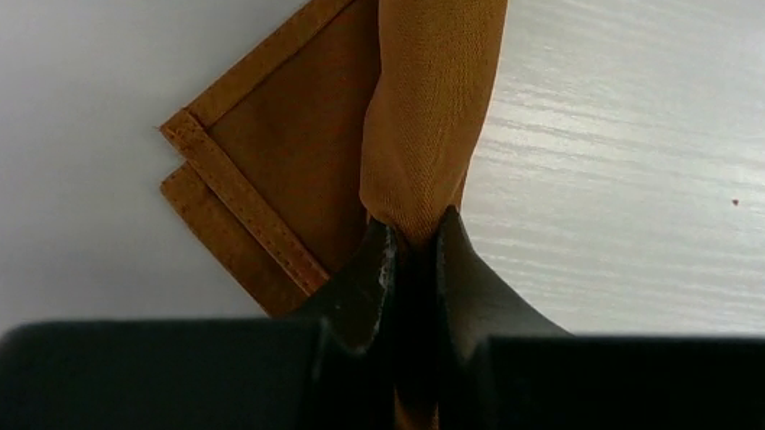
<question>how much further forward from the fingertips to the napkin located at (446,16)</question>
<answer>1.1 in</answer>
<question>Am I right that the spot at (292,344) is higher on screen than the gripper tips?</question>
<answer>no</answer>
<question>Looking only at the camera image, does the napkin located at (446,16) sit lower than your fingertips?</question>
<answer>no</answer>
